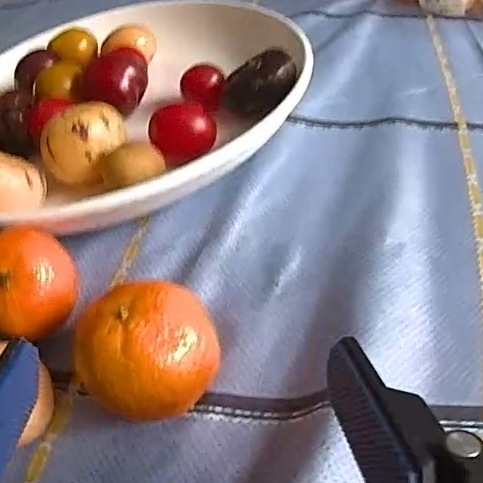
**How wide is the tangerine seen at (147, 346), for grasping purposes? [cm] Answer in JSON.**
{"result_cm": 5}

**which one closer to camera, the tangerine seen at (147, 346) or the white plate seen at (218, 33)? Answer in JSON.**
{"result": "tangerine"}

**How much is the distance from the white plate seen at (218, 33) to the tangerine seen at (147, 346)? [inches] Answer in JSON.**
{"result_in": 10}

